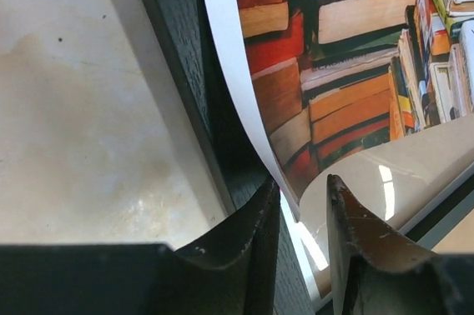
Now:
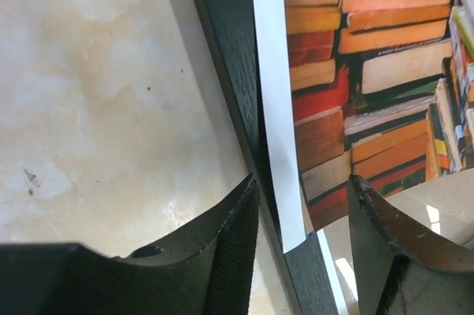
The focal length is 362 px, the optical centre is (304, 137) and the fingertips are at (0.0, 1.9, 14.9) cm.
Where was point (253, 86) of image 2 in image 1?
[196, 33]
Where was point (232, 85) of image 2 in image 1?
[169, 33]
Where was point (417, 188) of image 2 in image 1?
[378, 148]
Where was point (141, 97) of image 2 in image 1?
[51, 50]
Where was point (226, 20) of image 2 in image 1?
out of view
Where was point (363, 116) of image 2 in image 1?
[320, 69]
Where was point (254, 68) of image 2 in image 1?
[197, 10]
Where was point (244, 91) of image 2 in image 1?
[186, 40]
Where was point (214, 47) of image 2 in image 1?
out of view
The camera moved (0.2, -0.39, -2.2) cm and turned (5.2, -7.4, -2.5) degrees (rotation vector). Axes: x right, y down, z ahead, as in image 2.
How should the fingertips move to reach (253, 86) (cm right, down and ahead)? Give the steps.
In image 1: (196, 33)
Lens distortion: small
With the camera's turn undone = (196, 33) rotated by (-5.2, 7.4, 2.5) degrees = (251, 67)
Parallax in y = 67 - 86 = -19 px
Pixels from centre = 67 - 137 = -70 px
Depth = (focal length × move down - pixels from centre × move ahead) / parallax = (362 × (-0.39) - (-70) × (-2.2)) / (-19) = (-141.18 - 154) / (-19) = -295.18 / (-19) = 15.5 cm
Right of the camera = (x - centre x) × depth / focal length = (253 - 304) × 15.5 / 362 = -2.2 cm
Down from the camera = (y - centre y) × depth / focal length = (86 - 137) × 15.5 / 362 = -2.2 cm
Offset = (right, down, depth) - fingertips = (-2.2, -2.2, 15.5) - (0.0, 1.9, 14.9) = (-2.2, -4.1, 0.6) cm
Between the fingers? no
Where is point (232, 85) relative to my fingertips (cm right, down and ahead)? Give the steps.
In image 1: (169, 33)
Lens distortion: small
With the camera's turn undone = (169, 33) rotated by (-5.2, 7.4, 2.5) degrees = (226, 67)
Parallax in y = 67 - 85 = -18 px
Pixels from centre = 67 - 137 = -70 px
Depth = (focal length × move down - pixels from centre × move ahead) / parallax = (362 × (-0.39) - (-70) × (-2.2)) / (-18) = (-141.18 - 154) / (-18) = -295.18 / (-18) = 16.4 cm
Right of the camera = (x - centre x) × depth / focal length = (232 - 304) × 16.4 / 362 = -3.3 cm
Down from the camera = (y - centre y) × depth / focal length = (85 - 137) × 16.4 / 362 = -2.4 cm
Offset = (right, down, depth) - fingertips = (-3.3, -2.4, 16.4) - (0.0, 1.9, 14.9) = (-3.3, -4.3, 1.5) cm
Between the fingers? no
